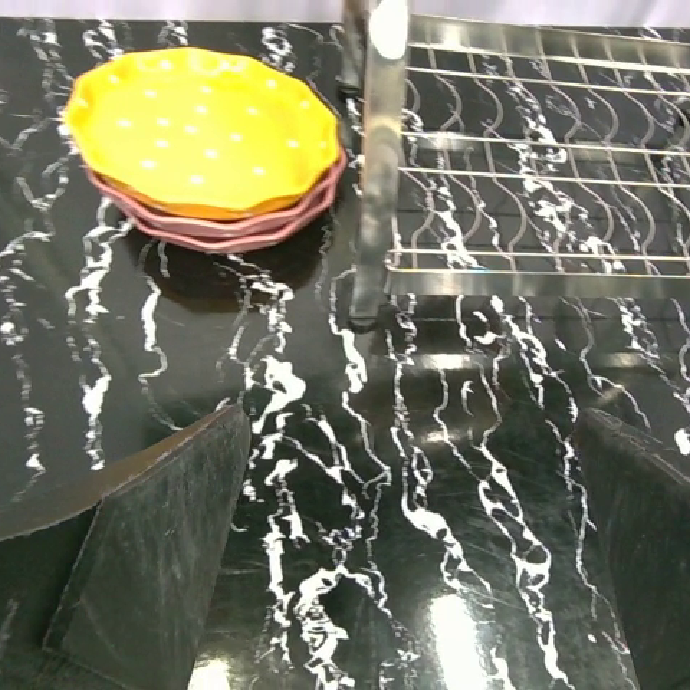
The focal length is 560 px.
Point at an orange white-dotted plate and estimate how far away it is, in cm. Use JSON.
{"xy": [209, 135], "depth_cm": 43.7}
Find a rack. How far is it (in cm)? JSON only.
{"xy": [617, 171], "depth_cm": 55.4}
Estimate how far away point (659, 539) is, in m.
0.10
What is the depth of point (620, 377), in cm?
45.4
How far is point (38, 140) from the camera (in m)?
0.47
